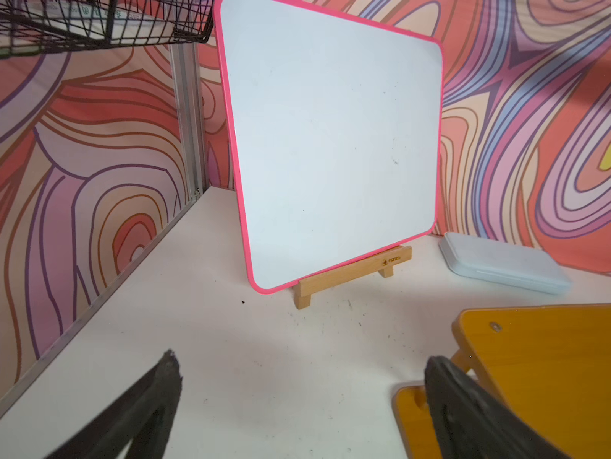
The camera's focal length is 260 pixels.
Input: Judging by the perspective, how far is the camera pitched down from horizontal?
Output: 38 deg
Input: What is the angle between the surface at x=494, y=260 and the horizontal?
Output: 1 deg
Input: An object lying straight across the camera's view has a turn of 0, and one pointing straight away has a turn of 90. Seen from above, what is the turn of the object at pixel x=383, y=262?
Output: 25 deg
